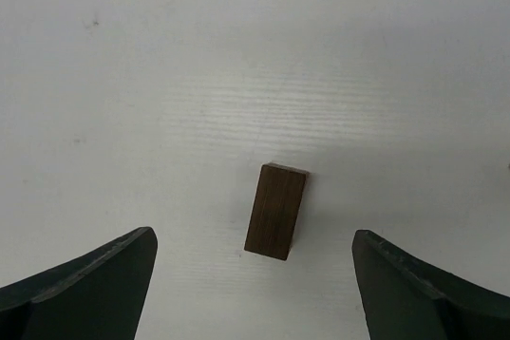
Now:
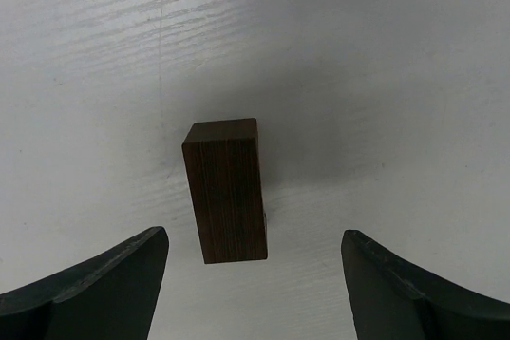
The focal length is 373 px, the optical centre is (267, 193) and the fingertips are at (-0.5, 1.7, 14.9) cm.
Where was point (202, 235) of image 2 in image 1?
[251, 227]
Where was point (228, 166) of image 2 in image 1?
[284, 187]
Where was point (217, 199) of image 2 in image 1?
[269, 206]
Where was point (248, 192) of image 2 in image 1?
[290, 207]
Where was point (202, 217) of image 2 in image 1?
[256, 214]
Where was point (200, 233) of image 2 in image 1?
[250, 226]
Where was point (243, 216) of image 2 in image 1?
[282, 222]
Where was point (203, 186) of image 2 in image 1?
[264, 195]
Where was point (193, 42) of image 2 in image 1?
[287, 116]
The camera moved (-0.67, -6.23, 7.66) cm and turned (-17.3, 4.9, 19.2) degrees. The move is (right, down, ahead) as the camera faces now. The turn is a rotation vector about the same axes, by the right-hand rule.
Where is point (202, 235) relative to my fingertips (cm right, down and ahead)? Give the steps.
Match in image 1: (251, 227)
Lens distortion: small
Corrected for the turn = (251, 227) rotated by (17.3, -4.9, -19.2) degrees = (212, 124)
Disparity in y = 124 - 235 = -111 px
Pixels from centre = 124 - 193 = -69 px
Depth = (focal length * move down - pixels from centre * move ahead) / disparity = (373 * (-6.23) - (-69) * 7.66) / (-111) = (-2323.79 - (-528.54)) / (-111) = -1795.25 / (-111) = 16.2 cm
Right of the camera = (x - centre x) * depth / focal length = (202 - 267) * 16.2 / 373 = -2.8 cm
Down from the camera = (y - centre y) * depth / focal length = (235 - 193) * 16.2 / 373 = 1.8 cm
From the fingertips = (right, down, depth) - fingertips = (-2.8, 1.8, 16.2) - (-0.5, 1.7, 14.9) = (-2.3, 0.1, 1.3) cm
Between the fingers? maybe
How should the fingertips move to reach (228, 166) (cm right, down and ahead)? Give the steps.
Match in image 1: (284, 187)
Lens distortion: small
Corrected for the turn = (284, 187) rotated by (17.3, -4.9, -19.2) degrees = (230, 72)
Disparity in y = 72 - 166 = -94 px
Pixels from centre = 72 - 193 = -121 px
Depth = (focal length * move down - pixels from centre * move ahead) / disparity = (373 * (-6.23) - (-121) * 7.66) / (-94) = (-2323.79 - (-926.86)) / (-94) = -1396.93 / (-94) = 14.9 cm
Right of the camera = (x - centre x) * depth / focal length = (228 - 267) * 14.9 / 373 = -1.6 cm
Down from the camera = (y - centre y) * depth / focal length = (166 - 193) * 14.9 / 373 = -1.1 cm
From the fingertips = (right, down, depth) - fingertips = (-1.6, -1.1, 14.9) - (-0.5, 1.7, 14.9) = (-1.1, -2.8, 0.0) cm
Between the fingers? no
